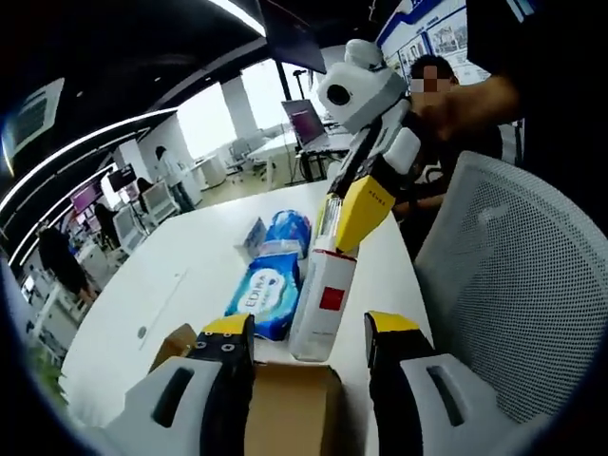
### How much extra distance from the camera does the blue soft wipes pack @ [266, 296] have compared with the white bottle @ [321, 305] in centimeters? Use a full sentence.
The offset in depth of the blue soft wipes pack @ [266, 296] relative to the white bottle @ [321, 305] is 19.2 cm.

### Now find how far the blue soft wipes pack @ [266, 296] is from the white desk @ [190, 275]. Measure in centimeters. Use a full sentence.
Taking depth into account, the white desk @ [190, 275] and the blue soft wipes pack @ [266, 296] are 29.9 cm apart.

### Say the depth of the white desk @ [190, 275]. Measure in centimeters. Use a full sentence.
The depth of the white desk @ [190, 275] is 46.7 cm.

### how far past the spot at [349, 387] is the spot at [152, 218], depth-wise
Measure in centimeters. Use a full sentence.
The depth of the spot at [152, 218] minus the depth of the spot at [349, 387] comes out to 197.9 cm.

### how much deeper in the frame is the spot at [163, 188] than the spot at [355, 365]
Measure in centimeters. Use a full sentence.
The range offset of the spot at [163, 188] beyond the spot at [355, 365] is 212.8 cm.

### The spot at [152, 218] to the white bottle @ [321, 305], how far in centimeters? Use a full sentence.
The distance of the spot at [152, 218] from the white bottle @ [321, 305] is about 302.9 cm.

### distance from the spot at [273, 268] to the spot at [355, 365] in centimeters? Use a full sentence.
The 3D distance between the spot at [273, 268] and the spot at [355, 365] comes to 23.1 cm.

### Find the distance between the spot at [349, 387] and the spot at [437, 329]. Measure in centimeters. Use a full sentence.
Measured in 3D, the distance from the spot at [349, 387] to the spot at [437, 329] is 15.3 cm.

